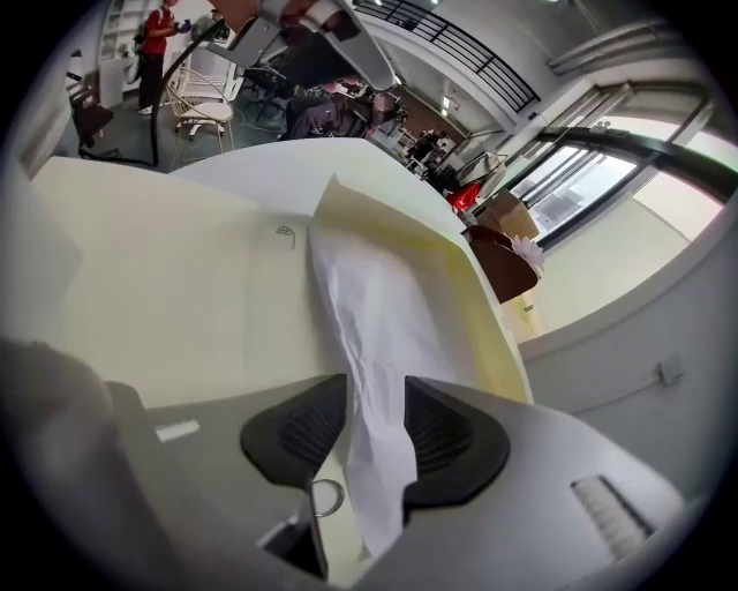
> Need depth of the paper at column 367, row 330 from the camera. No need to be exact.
Close to 14 cm.
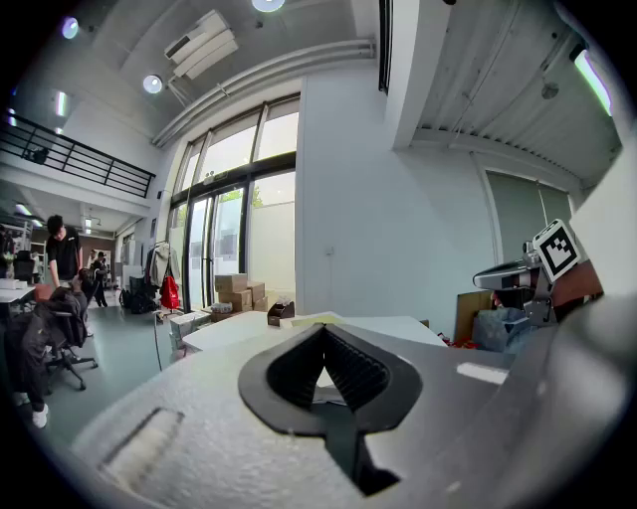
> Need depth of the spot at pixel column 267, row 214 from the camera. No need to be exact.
Close to 209 cm.
